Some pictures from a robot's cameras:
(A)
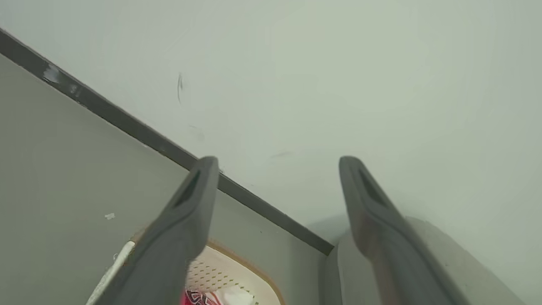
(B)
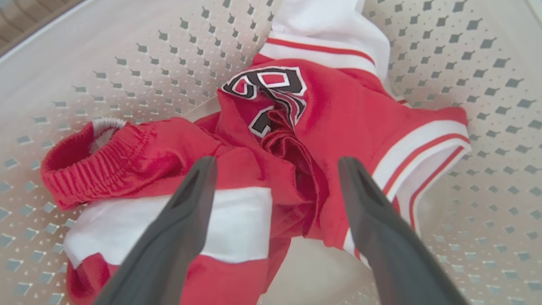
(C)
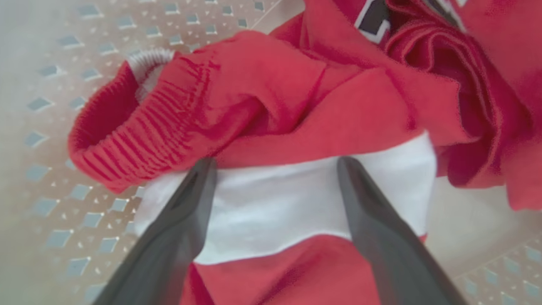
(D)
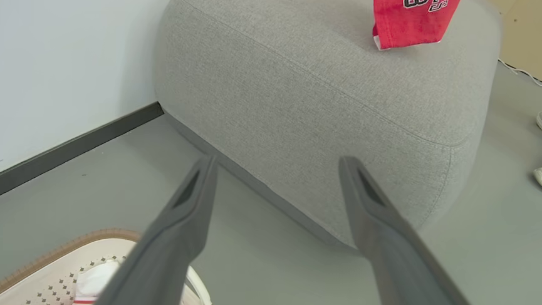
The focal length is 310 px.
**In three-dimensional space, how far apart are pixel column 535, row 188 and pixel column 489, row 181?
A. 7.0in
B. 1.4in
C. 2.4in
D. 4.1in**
A

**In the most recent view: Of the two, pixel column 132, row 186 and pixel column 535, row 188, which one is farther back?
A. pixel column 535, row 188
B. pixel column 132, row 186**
A

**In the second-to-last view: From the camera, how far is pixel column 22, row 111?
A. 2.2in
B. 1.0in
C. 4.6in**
C

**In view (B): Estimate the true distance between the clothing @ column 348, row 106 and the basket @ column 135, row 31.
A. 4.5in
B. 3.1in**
A

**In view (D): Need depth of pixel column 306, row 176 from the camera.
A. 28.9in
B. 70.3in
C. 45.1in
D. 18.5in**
D

